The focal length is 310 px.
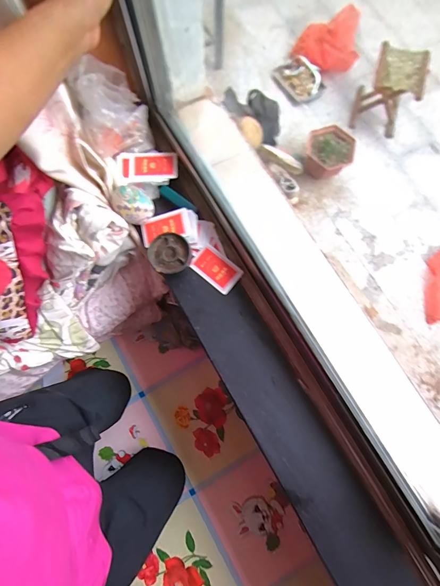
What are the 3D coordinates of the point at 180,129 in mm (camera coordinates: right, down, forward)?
(-74, -305, 576)

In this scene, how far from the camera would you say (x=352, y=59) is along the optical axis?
1.458m

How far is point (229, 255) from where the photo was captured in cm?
61.4

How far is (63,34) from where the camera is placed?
27.4 centimetres

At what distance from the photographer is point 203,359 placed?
0.852 m

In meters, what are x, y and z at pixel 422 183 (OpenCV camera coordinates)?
(0.979, -0.527, 1.492)

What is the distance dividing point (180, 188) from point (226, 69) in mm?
1203

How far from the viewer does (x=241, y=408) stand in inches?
22.81

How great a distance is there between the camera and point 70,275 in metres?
0.578

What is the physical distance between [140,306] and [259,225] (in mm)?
345

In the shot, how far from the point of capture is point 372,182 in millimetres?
1532

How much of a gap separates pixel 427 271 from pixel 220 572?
1412 millimetres

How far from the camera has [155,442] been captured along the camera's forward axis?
0.816 meters

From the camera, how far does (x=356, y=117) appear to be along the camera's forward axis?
1.507m

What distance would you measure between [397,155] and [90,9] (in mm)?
1630

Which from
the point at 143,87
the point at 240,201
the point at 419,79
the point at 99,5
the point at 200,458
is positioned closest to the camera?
the point at 99,5

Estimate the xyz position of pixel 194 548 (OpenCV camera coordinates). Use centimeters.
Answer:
(-6.3, 62.8, 75.9)

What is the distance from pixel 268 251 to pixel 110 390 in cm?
47.8

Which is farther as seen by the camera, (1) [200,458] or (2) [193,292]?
(1) [200,458]

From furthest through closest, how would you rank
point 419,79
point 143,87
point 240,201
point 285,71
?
1. point 285,71
2. point 419,79
3. point 240,201
4. point 143,87

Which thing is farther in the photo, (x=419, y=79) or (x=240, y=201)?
(x=419, y=79)

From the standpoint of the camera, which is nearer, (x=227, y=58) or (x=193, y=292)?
(x=193, y=292)

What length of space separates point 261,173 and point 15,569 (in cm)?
66.6
